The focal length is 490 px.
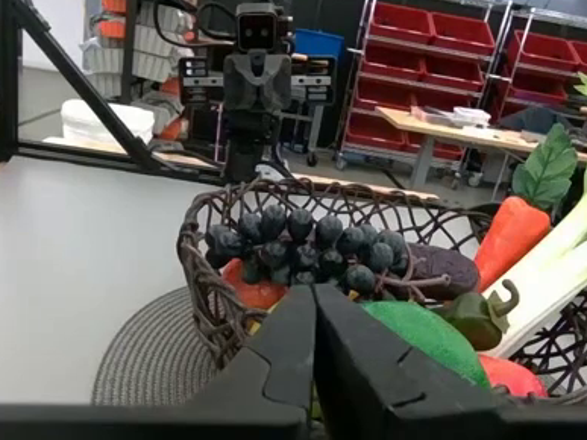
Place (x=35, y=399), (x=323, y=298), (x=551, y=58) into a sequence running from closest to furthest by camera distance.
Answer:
1. (x=323, y=298)
2. (x=35, y=399)
3. (x=551, y=58)

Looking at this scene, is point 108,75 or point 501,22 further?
point 501,22

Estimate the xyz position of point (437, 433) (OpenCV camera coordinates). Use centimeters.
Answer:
(1.4, 2.0, 4.7)

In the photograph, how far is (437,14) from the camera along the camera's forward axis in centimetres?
382.9

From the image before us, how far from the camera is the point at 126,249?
498 mm

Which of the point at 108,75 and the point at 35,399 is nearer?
the point at 35,399

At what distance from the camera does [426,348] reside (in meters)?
0.230

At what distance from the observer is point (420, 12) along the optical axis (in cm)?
380.2

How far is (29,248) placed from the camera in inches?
18.15

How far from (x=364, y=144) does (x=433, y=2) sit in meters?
1.240

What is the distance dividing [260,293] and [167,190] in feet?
1.310

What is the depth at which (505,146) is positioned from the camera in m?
2.505

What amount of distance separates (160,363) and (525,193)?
323mm

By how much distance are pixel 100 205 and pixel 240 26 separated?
0.271 meters

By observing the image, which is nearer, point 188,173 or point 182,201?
point 182,201

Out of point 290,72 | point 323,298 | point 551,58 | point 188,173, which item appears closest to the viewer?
point 323,298

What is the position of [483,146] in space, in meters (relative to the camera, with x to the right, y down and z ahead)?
(0.950, -0.371, 2.530)

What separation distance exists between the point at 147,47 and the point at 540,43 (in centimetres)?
304.6

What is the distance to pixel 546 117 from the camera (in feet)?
10.235

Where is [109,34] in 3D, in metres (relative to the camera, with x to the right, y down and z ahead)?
(-0.910, -0.920, 2.360)

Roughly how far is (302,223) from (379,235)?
0.177ft

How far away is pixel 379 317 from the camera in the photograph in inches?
9.49

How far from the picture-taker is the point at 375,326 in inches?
3.25
